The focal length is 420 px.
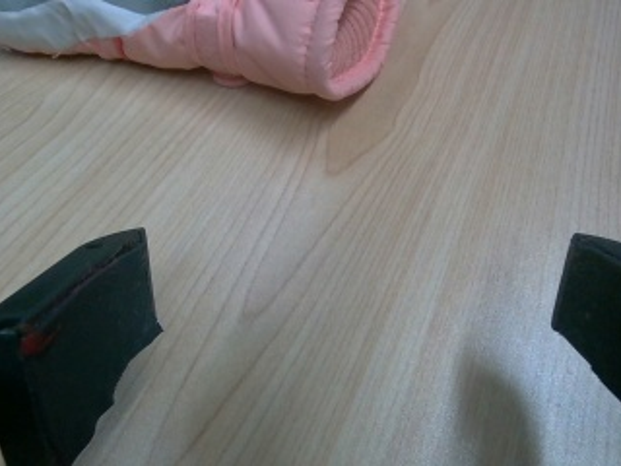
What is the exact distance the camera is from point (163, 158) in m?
0.157

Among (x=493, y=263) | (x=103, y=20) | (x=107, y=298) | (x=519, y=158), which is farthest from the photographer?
(x=103, y=20)

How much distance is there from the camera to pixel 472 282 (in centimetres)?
12.2

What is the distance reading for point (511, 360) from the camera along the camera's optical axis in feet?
0.356

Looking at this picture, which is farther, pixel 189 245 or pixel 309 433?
pixel 189 245

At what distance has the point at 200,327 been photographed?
118 mm

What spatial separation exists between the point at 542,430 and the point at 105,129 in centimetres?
17.7

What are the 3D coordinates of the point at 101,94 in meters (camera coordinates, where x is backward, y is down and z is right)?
(-0.181, -0.060, -0.090)

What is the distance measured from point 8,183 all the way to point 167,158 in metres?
0.058

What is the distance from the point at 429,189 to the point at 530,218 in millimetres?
33

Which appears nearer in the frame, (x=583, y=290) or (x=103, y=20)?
(x=583, y=290)

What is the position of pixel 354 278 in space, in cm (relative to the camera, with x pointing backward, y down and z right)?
(-12.4, 1.3, 1.3)

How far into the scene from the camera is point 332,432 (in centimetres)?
10.1

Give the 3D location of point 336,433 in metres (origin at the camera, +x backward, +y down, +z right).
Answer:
(-0.100, 0.048, 0.006)

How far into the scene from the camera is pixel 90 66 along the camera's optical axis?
7.63 inches

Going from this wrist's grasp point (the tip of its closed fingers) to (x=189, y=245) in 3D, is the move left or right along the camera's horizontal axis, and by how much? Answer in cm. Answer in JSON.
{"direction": "left", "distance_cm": 4.9}

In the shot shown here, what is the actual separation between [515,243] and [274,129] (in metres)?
0.095

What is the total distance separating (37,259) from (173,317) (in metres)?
0.052

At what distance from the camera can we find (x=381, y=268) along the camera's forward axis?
126mm

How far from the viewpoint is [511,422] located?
100 millimetres

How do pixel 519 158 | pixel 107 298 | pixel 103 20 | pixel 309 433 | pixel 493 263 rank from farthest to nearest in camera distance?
pixel 103 20 → pixel 519 158 → pixel 493 263 → pixel 309 433 → pixel 107 298

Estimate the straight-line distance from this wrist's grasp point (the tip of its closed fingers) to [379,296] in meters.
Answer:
0.016

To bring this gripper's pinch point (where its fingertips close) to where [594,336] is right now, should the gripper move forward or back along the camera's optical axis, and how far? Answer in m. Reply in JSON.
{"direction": "back", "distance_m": 0.035}

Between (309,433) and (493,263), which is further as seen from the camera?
(493,263)

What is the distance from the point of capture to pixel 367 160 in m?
0.152

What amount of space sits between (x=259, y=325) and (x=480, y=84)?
0.135 metres

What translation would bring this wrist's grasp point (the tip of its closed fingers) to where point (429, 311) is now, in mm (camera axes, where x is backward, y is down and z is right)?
(-4, 14, 23)
